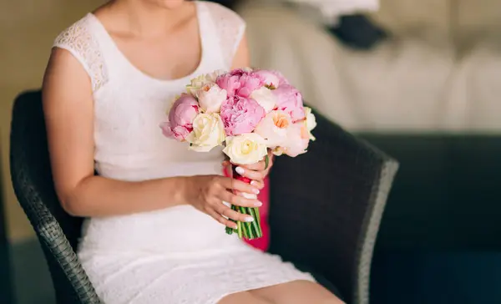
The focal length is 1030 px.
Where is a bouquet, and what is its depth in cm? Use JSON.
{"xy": [242, 122], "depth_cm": 190.8}
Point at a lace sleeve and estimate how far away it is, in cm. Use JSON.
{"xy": [84, 51], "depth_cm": 211.6}
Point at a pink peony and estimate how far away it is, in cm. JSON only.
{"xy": [181, 118], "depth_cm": 195.2}
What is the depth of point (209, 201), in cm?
204.4
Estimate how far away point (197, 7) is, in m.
2.342
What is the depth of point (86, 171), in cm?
215.4
